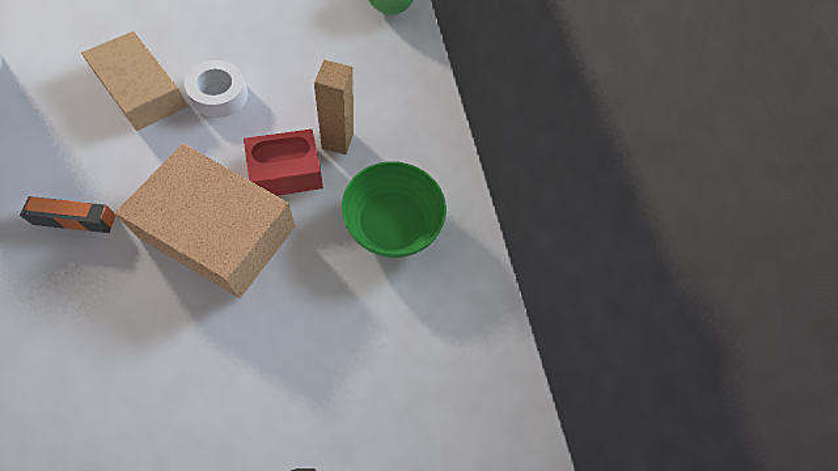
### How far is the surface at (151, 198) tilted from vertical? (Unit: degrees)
90

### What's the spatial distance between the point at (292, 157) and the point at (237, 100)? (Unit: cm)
8.9

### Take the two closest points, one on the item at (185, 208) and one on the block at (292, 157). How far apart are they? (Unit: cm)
0.4

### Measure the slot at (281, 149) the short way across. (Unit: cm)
2.3

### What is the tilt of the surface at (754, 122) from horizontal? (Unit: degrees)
90

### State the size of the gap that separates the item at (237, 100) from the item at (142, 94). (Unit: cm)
0.5

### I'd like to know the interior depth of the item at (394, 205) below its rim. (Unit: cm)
2.8

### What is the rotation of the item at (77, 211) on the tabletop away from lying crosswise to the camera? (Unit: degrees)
4

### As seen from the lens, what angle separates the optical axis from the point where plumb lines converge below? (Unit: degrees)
25

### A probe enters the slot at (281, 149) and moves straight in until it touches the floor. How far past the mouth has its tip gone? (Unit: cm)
0.7

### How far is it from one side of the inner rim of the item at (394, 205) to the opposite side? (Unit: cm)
8.4

